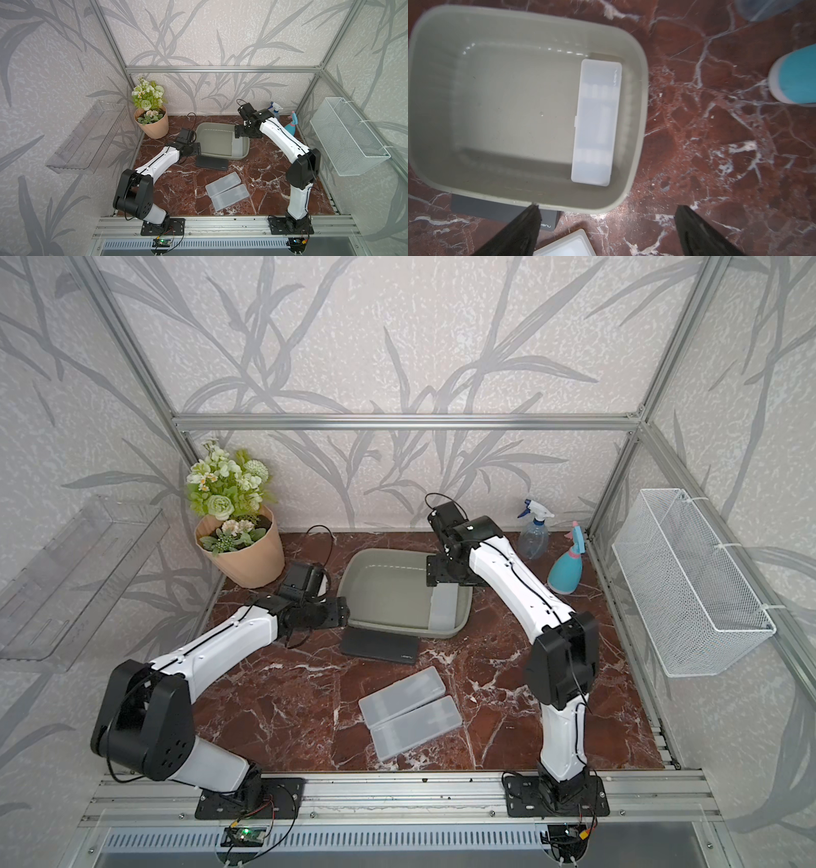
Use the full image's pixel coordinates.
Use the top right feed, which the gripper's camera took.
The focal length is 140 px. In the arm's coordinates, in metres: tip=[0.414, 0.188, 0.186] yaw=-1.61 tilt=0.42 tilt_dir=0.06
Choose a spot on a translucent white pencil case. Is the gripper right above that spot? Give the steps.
Translucent white pencil case: pixel (596, 124)
Going straight down, the gripper lands at: (612, 156)
Error right in the image ≈ -0.027 m
Error up in the image ≈ 0.052 m
Image right, in the arm's axes = (cos(yaw), sin(yaw)) = (cos(-1.61), sin(-1.61)) = (-0.039, -0.999)
Image up, in the arm's axes = (-sin(yaw), cos(yaw)) = (0.999, -0.039)
Move = error right × image right + error up × image up = -0.027 × (-0.039, -0.999) + 0.052 × (0.999, -0.039) = (0.053, 0.025) m
Goal = tip + move = (0.414, 0.188) + (0.053, 0.025) = (0.467, 0.213) m
Length of the move = √(0.053² + 0.025²) = 0.059 m
Lined up (within 0.02 m)? 0.059 ≥ 0.02, so no
